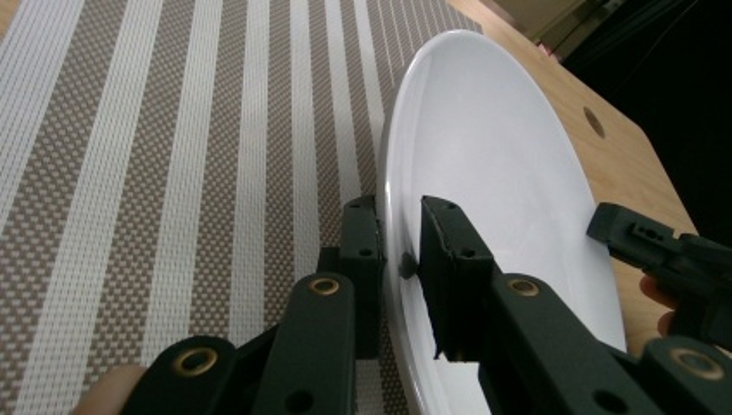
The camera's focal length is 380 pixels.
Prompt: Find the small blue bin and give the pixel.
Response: small blue bin not visible

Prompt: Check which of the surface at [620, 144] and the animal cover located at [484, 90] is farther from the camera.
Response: no animal cover visible

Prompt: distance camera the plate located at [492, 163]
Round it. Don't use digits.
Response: twenty centimetres

